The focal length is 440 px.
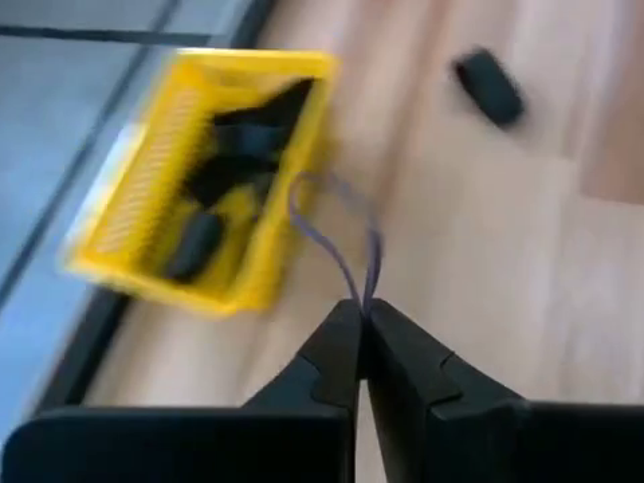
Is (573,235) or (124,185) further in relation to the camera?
(124,185)

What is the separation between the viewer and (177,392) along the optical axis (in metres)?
0.244

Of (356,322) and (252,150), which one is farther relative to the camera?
(252,150)

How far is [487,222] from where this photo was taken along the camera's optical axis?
231mm

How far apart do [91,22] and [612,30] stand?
93.22 inches

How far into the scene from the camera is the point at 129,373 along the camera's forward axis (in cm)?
25.7

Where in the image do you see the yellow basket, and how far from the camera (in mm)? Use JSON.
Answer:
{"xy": [204, 181], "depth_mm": 274}

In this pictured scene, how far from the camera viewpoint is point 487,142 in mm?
250

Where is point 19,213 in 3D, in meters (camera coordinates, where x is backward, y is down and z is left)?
(-1.653, -0.105, 1.155)

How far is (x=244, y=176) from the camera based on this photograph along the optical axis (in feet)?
0.875

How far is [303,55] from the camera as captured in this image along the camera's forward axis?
0.237m

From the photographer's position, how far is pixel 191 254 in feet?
0.795

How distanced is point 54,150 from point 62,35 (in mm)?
720

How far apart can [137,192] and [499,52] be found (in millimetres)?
240

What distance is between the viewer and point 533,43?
0.878 feet

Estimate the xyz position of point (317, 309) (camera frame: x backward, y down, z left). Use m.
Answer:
(-0.240, 0.037, 0.003)

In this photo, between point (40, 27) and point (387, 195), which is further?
point (40, 27)

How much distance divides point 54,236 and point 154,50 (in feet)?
2.837

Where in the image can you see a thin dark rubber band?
(342,248)
